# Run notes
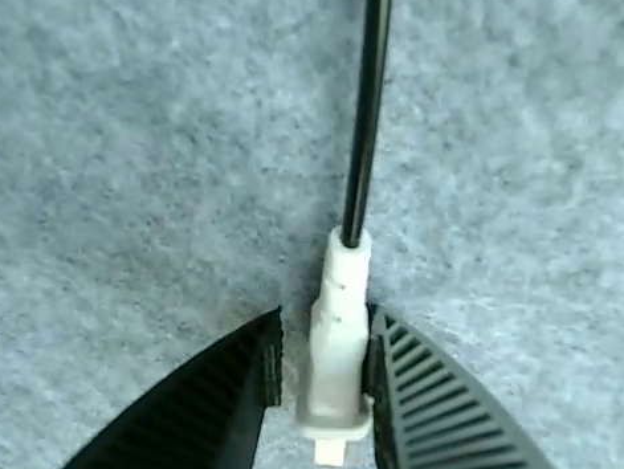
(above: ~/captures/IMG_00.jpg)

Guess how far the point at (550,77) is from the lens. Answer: 8.4 cm
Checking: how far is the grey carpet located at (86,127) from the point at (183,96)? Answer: 2.0 cm
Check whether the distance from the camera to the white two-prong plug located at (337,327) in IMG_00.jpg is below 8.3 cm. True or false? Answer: False
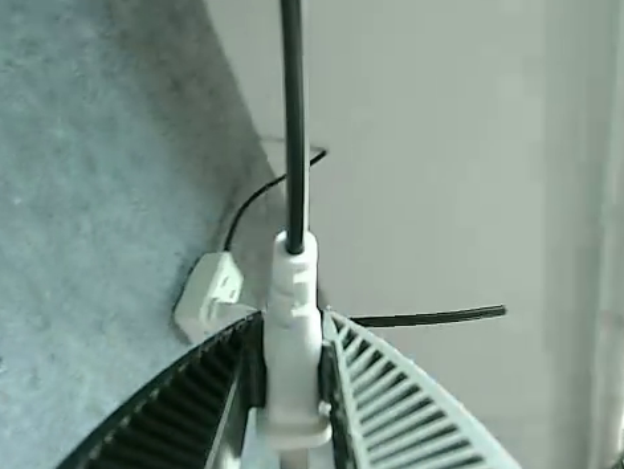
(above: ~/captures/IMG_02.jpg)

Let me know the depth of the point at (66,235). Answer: 27.1 cm
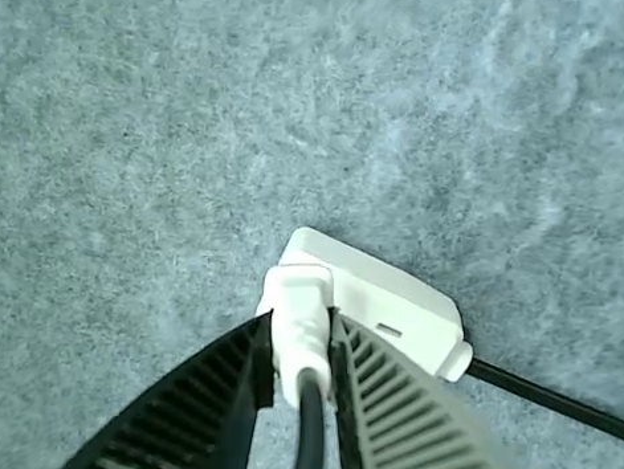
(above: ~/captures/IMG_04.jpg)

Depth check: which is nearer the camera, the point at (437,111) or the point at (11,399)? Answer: The point at (437,111)
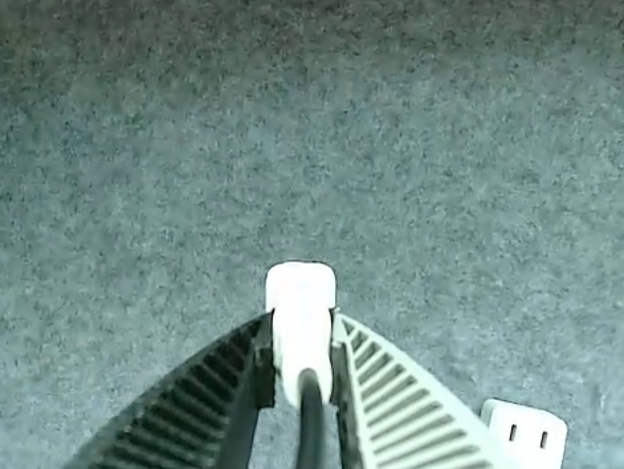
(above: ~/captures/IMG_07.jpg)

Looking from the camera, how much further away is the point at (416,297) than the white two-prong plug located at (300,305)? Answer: 13.5 cm
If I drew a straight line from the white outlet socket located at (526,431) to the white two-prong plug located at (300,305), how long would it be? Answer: 14.7 cm
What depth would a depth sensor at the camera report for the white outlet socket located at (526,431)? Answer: 23.0 cm
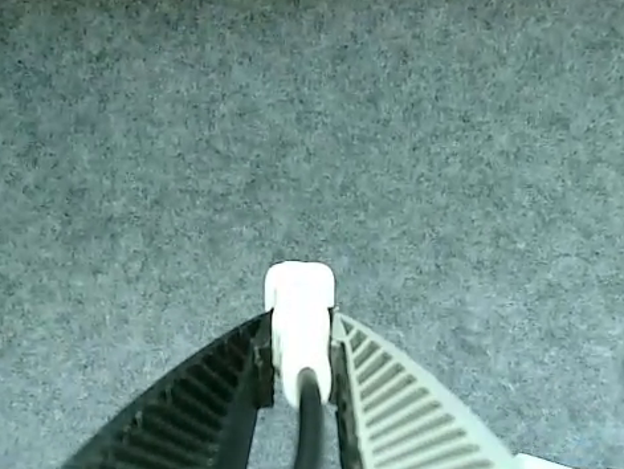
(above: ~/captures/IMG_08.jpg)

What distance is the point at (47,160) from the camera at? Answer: 23.7 cm
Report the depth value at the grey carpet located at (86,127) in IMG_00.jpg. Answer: 10.4 cm
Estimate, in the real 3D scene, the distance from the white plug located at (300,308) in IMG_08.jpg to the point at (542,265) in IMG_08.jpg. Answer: 13.7 cm
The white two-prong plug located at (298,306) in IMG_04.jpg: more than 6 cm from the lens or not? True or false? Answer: True
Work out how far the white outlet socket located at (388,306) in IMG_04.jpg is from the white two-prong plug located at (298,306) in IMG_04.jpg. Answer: 2.9 cm
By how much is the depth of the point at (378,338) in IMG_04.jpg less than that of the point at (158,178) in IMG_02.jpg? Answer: 22.8 cm
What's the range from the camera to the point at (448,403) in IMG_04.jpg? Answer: 9.8 cm
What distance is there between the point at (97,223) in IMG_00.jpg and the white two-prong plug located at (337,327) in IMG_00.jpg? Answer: 5.1 cm
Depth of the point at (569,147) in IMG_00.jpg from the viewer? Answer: 9.0 cm
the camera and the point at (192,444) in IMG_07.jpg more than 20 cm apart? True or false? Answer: False
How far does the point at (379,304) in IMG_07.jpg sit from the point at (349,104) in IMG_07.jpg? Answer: 9.3 cm
